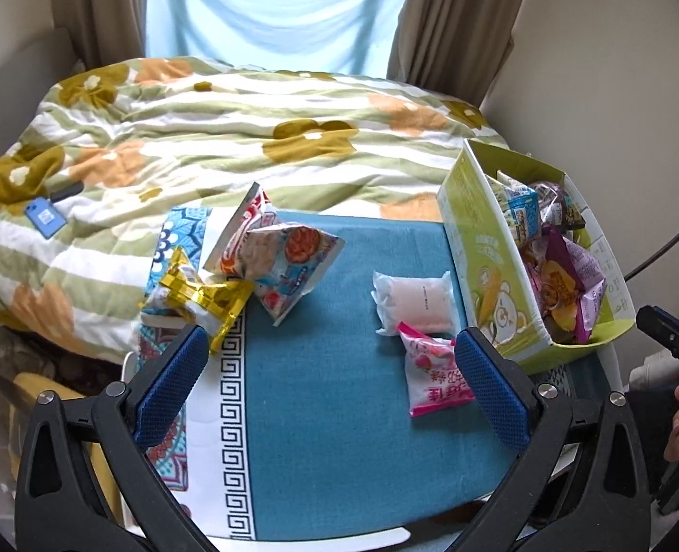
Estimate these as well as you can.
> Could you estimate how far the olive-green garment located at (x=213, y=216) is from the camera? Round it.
Olive-green garment not visible
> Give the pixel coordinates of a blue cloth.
(x=333, y=453)
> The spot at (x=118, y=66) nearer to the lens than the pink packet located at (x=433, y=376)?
No
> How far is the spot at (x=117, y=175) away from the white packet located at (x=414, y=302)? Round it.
79 centimeters
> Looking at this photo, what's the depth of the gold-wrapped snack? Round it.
27 centimeters
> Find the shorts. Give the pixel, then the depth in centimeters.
Shorts not found
